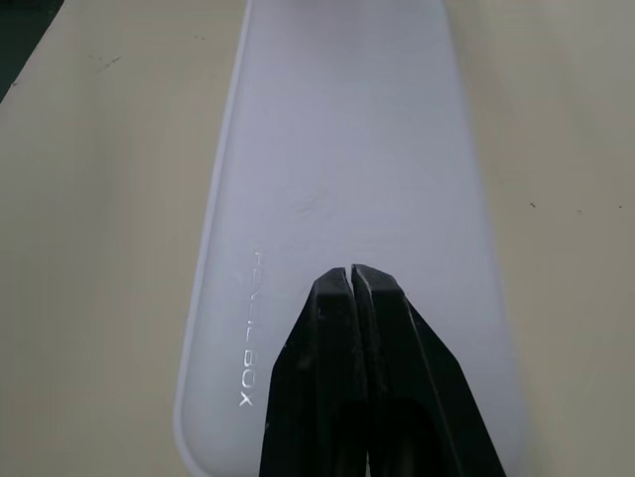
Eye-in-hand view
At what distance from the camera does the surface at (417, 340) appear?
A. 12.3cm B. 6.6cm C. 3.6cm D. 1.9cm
B
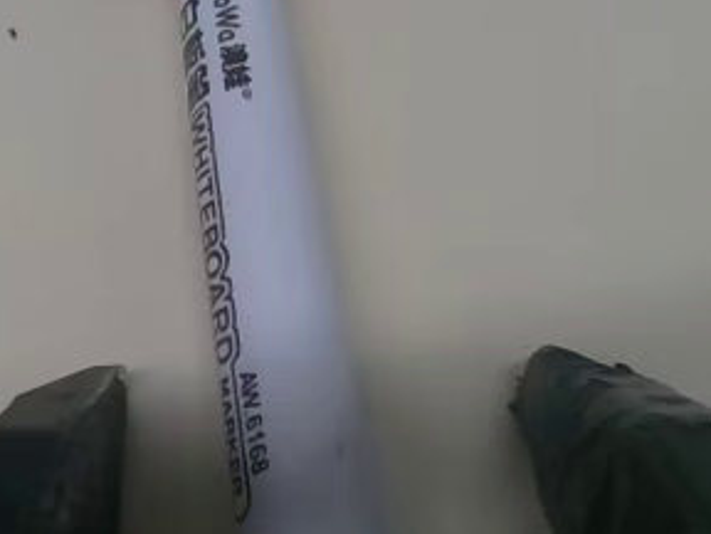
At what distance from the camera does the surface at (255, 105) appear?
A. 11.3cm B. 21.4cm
A
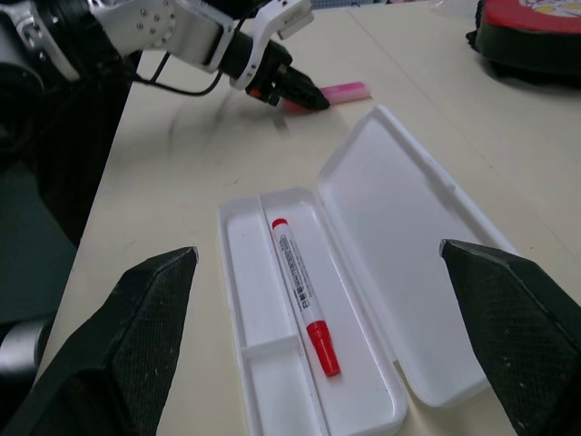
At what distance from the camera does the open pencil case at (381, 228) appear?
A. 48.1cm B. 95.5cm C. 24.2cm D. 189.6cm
C
